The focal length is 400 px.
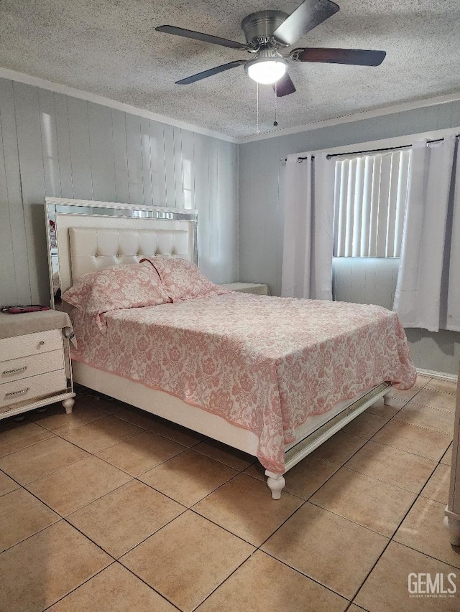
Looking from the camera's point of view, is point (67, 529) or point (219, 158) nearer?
point (67, 529)

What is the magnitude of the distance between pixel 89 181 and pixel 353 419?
112 inches

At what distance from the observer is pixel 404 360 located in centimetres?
290

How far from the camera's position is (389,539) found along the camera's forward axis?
1676 millimetres

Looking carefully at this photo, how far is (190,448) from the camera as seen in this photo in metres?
2.43

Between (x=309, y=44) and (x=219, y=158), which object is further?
(x=219, y=158)

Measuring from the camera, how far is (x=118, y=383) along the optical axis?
279cm

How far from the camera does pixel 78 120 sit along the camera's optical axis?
329 centimetres

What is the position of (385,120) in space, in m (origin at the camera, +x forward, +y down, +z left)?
(3.73, -1.73, -1.45)

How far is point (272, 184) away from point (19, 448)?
3.59 m

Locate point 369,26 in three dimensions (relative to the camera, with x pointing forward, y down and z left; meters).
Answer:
(2.28, -1.59, -0.80)

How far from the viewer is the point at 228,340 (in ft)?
6.82

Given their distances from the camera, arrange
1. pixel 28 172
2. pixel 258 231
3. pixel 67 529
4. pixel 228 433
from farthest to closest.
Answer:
pixel 258 231
pixel 28 172
pixel 228 433
pixel 67 529

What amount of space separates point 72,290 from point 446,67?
3.17 meters

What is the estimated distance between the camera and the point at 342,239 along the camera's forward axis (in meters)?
4.10

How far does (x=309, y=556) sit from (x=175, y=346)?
124 cm

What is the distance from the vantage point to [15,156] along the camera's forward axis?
116 inches

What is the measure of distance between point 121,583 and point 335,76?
3.33 m

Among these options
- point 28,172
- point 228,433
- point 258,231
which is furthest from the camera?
point 258,231

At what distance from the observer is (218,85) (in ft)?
10.3

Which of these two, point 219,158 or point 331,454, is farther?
point 219,158

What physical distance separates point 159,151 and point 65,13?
6.05 ft

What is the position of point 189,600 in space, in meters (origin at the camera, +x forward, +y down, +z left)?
(1.39, 1.03, 0.14)
